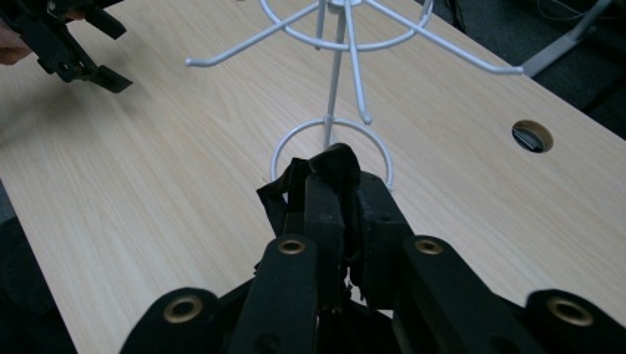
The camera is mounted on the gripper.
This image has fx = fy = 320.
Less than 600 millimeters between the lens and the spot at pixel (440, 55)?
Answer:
Yes
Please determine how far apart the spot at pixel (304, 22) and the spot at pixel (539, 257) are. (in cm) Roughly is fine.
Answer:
Approx. 42 centimeters
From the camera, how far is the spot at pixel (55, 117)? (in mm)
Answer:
Approx. 386 millimeters
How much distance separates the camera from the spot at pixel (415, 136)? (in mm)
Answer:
Approx. 383 millimeters
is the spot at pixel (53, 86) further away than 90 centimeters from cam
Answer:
No
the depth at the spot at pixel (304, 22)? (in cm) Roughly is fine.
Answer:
Approx. 48 centimeters
